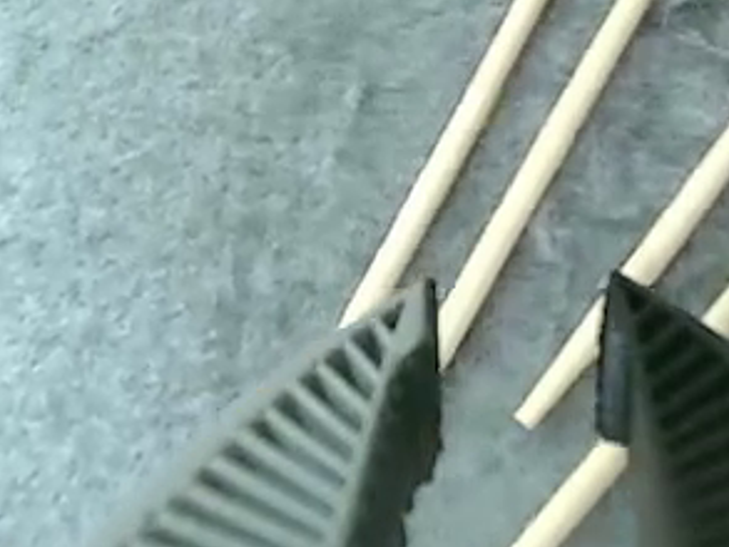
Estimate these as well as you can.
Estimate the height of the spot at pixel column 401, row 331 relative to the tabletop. About 0.08 metres.
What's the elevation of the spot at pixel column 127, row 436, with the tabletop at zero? About 0.00 metres.
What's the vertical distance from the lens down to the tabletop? About 0.19 metres.
